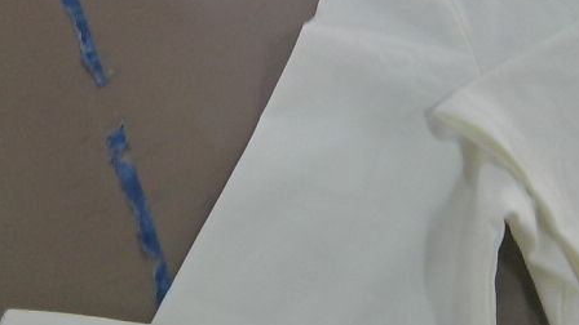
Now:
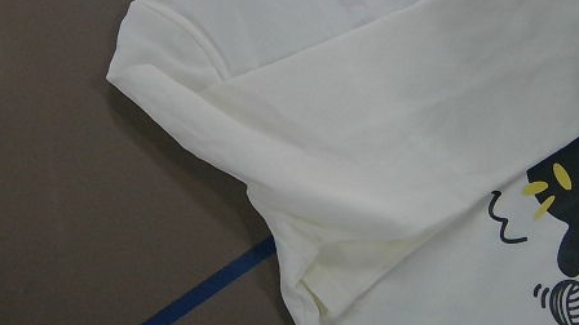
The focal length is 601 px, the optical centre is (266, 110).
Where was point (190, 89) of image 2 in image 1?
[415, 13]
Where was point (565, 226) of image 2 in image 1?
out of view
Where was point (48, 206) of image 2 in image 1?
[242, 113]
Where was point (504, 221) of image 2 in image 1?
out of view
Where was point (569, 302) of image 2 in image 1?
out of view
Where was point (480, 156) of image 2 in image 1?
out of view
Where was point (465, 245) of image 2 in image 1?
out of view
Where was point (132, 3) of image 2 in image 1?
out of view
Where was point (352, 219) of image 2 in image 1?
out of view
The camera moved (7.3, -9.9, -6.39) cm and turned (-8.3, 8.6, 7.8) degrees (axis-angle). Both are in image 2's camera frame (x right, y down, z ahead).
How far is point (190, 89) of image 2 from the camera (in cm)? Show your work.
Same point in image 1: (415, 13)
Lens distortion: small
With the camera's turn undone = (415, 13) rotated by (8.3, -8.6, -7.8) degrees = (305, -89)
Disparity in y = -89 - 89 = -178 px
Pixels from centre = -89 - 110 = -199 px
Depth = (focal length * move down - pixels from centre * move ahead) / disparity = (601 * (-9.9) - (-199) * (-6.39)) / (-178) = (-5949.9 - 1271.61) / (-178) = -7221.51 / (-178) = 40.6 cm
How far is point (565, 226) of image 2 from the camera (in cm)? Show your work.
Same point in image 1: out of view, so can't triangulate
Depth by eye ≈ 38.9 cm
